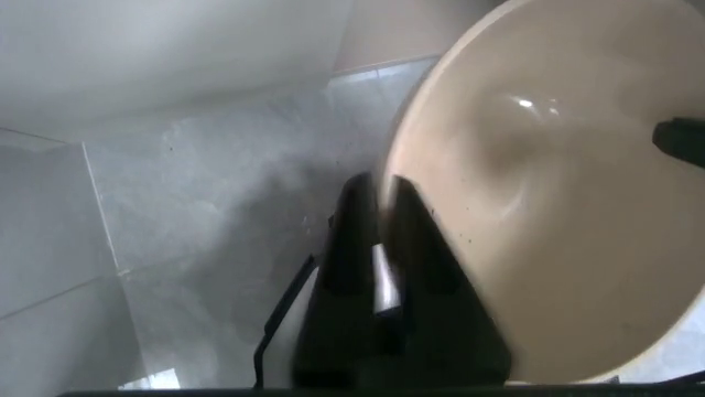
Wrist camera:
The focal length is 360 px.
Of the spot at (x=105, y=335) and the spot at (x=193, y=45), the shallower in depth is the spot at (x=193, y=45).
Comparing the spot at (x=381, y=97) with the spot at (x=284, y=332), the nearer to the camera is the spot at (x=284, y=332).
Of the two, the spot at (x=64, y=54) and the spot at (x=131, y=174), the one nearest the camera is the spot at (x=64, y=54).
Seen from the camera, the spot at (x=137, y=236) lies at a depth of 25 inches.
The estimated distance from the spot at (x=193, y=45) to the spot at (x=381, y=97) is 17 inches.
